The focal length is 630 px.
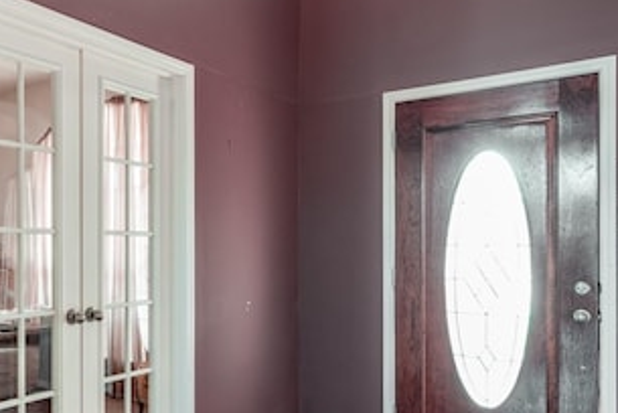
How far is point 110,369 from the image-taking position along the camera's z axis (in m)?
2.84

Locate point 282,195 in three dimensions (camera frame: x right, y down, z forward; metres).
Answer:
(-0.18, -0.07, 3.99)

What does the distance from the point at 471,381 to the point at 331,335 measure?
2.72 ft

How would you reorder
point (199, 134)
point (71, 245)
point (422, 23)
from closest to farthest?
point (71, 245)
point (199, 134)
point (422, 23)

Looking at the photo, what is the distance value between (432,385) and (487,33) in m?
1.96

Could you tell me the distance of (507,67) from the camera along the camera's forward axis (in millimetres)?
3660

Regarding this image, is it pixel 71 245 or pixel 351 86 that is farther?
pixel 351 86

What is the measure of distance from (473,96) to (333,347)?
5.50 ft

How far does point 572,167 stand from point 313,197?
1.41 metres

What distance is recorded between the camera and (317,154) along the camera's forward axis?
13.5ft

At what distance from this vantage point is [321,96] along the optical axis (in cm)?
411

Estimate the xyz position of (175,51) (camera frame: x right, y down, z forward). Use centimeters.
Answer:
(-67, -77, 307)

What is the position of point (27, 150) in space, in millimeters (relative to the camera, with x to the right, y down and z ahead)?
(-1130, -227, 2377)

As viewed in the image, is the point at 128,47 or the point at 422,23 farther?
the point at 422,23

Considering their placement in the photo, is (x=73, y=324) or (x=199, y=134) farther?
(x=199, y=134)

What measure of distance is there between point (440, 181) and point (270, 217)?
3.21 feet

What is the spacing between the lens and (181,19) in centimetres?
312

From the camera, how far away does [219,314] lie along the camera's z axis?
3398mm

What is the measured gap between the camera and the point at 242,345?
359cm

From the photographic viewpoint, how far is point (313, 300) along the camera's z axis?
4.11 m

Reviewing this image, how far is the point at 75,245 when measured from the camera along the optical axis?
2.60 metres

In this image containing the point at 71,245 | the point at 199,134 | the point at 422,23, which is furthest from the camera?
the point at 422,23

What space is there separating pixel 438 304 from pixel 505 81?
1.25 metres
